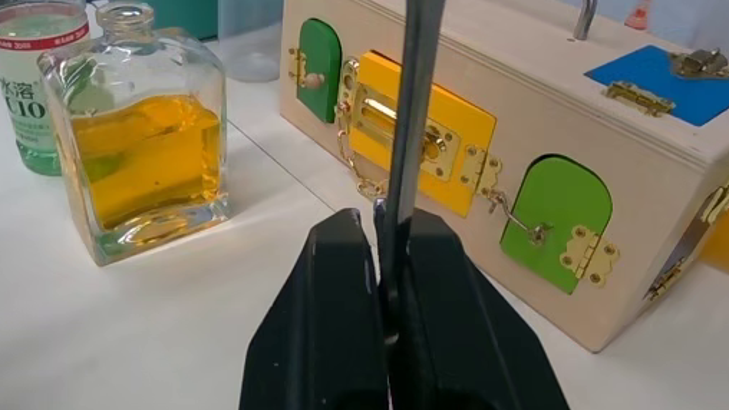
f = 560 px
**Question:** How wide is the little yellow liquid at pixel [149, 154], so I know how far to open the claw?
**Answer:** Approx. 2.9in

